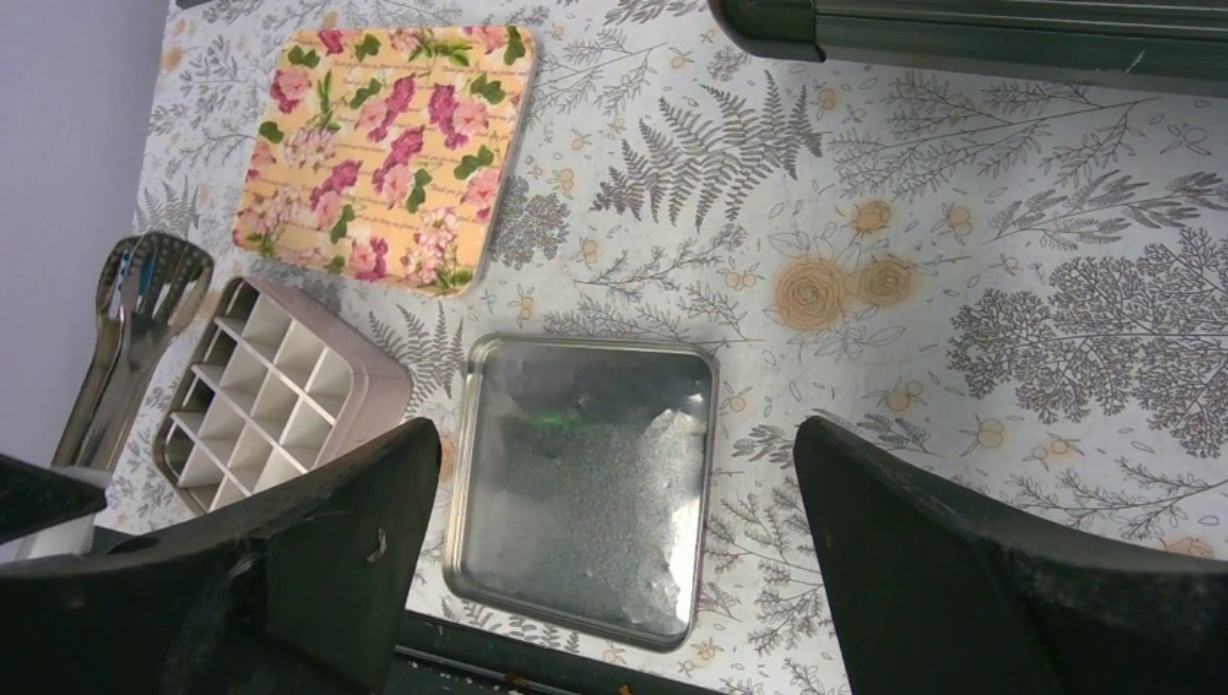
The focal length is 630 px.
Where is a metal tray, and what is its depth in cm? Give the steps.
Position in the image: (590, 413)
Edge pixels: (565, 624), (599, 341)
Size in the image = sqrt((599 - 565)**2 + (624 - 341)**2) = 285 px
True size ~ 18.7 cm
Distance = focal length * true size / size in the image = 630 * 18.7 / 285 = 41.3 cm
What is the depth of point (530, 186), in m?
0.465
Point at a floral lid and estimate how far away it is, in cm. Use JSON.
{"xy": [390, 122], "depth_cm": 52.8}
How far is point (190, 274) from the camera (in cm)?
41.4
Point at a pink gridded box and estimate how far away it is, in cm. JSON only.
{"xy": [291, 391], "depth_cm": 48.0}
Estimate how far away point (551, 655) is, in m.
0.419
